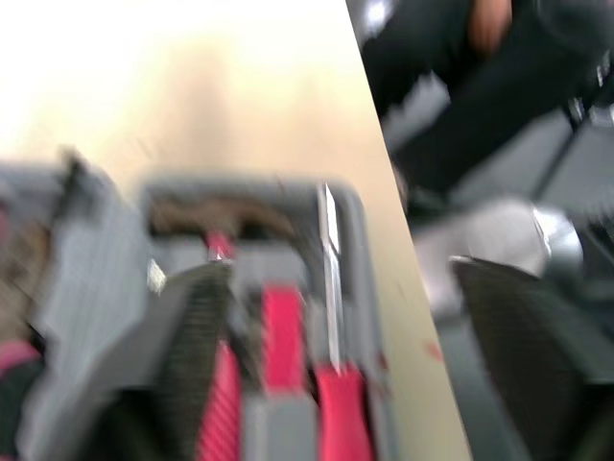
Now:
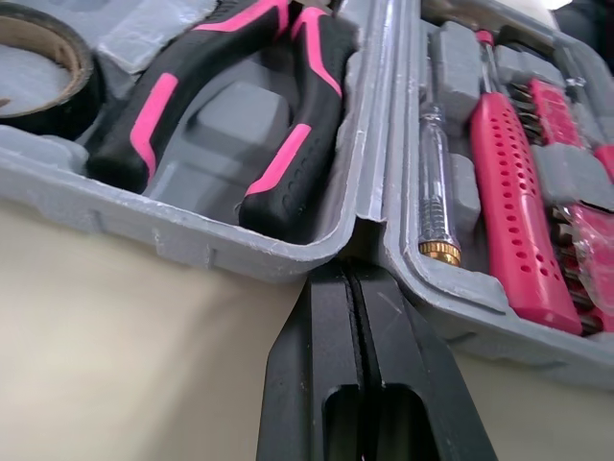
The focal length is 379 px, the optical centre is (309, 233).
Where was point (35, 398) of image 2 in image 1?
out of view
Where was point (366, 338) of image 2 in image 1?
on the gripper
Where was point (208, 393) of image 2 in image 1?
out of view
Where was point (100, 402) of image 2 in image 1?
out of view
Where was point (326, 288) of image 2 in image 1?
out of view
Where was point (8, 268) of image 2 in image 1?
out of view
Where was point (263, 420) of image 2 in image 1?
out of view
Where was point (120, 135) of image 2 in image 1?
out of view
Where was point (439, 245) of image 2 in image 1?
out of view
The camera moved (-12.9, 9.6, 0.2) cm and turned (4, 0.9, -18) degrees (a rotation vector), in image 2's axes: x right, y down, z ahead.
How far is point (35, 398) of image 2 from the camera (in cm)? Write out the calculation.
Match in image 1: out of view, so can't triangulate
Depth: about 6.8 cm
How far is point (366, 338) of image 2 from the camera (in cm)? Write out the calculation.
Match in image 1: it moves with the camera, so can't triangulate
Depth: about 6.5 cm
